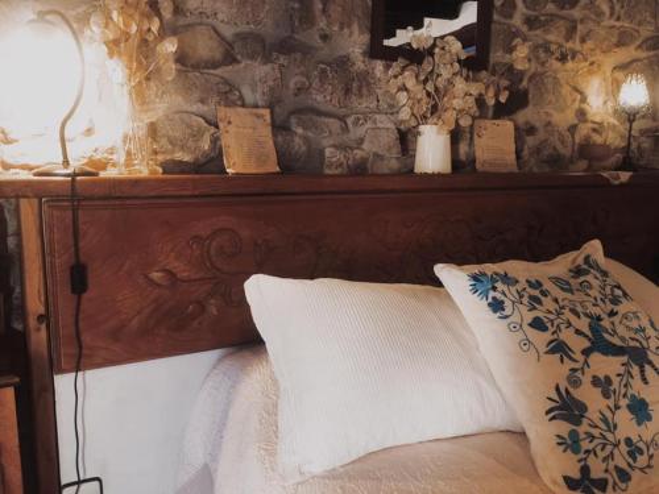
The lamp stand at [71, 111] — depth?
75.2 inches.
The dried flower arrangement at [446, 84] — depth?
98.7 inches.
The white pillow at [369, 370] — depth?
70.2 inches.
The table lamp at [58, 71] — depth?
77.5 inches.
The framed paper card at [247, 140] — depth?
88.3 inches.
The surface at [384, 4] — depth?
96.8 inches.
